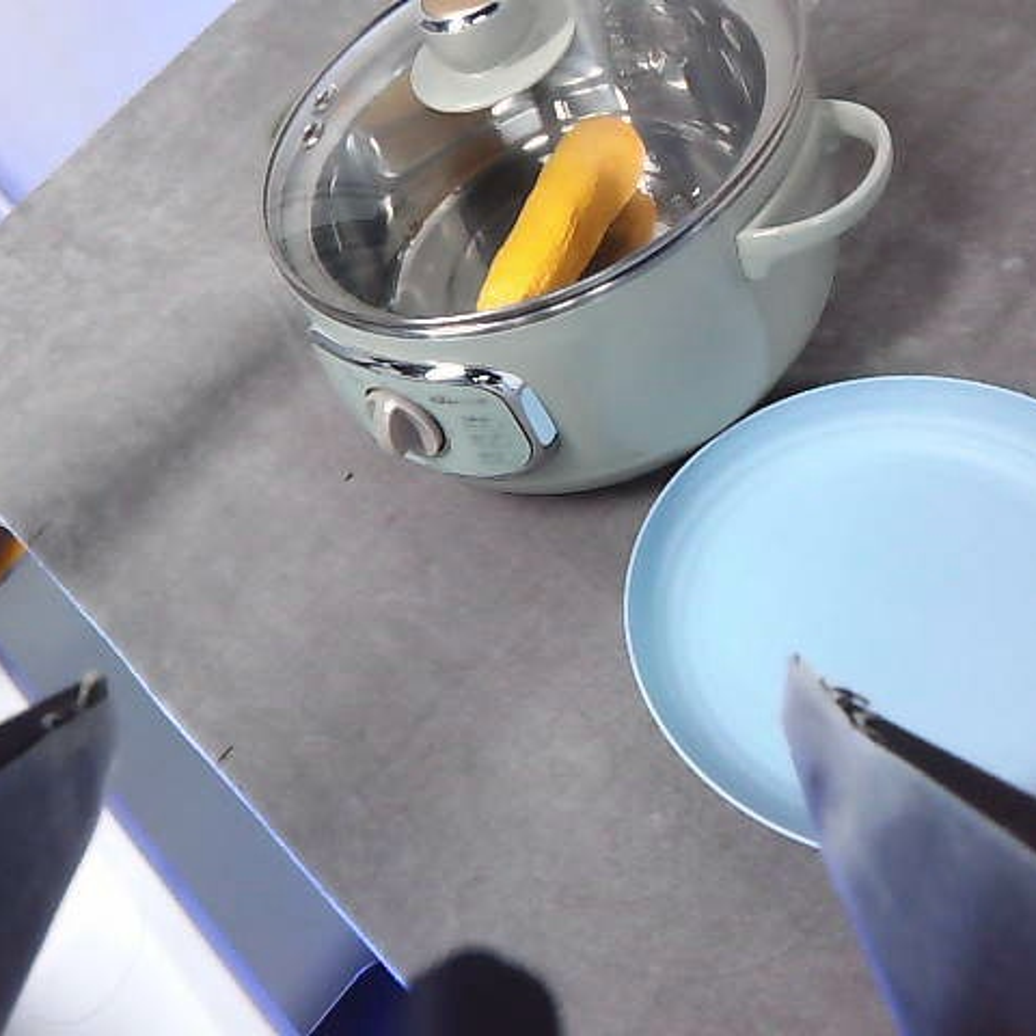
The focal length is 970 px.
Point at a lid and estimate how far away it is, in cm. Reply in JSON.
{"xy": [614, 89], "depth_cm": 47.7}
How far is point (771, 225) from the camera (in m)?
0.358
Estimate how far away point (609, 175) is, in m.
0.455
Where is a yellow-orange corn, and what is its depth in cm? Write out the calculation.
Pixel: (562, 216)
Edges: (526, 198), (598, 243)
Size in pixels = sqrt((598 - 526)^2 + (243 - 198)^2) = 85 px
Physical size: about 3.9 cm
Distance = focal length * physical size / size in pixels = 970 * 3.9 / 85 = 44.5 cm
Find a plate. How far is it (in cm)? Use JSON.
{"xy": [896, 605], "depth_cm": 38.3}
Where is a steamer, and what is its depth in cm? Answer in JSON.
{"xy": [614, 367], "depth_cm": 38.0}
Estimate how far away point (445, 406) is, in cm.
39.9
